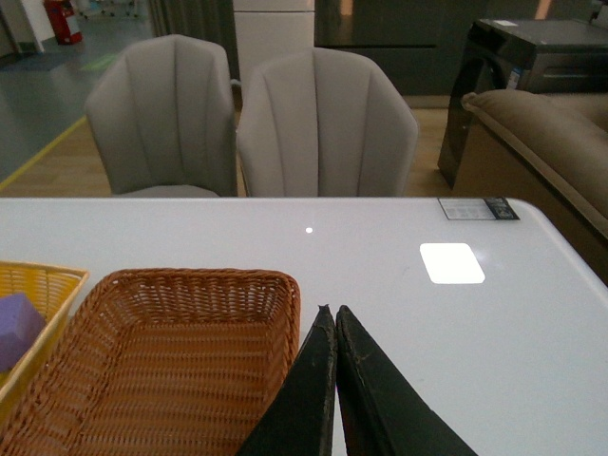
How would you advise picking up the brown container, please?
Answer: Grip it gently by its rim.
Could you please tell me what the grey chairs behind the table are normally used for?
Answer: They are normally used for sitting on.
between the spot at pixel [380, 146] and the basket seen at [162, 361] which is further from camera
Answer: Seen from the camera, of the spot at pixel [380, 146] and the basket seen at [162, 361] the further one is the spot at pixel [380, 146].
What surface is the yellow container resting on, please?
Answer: A white table.
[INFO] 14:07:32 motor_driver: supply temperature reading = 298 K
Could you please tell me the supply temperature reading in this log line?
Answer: 298 K
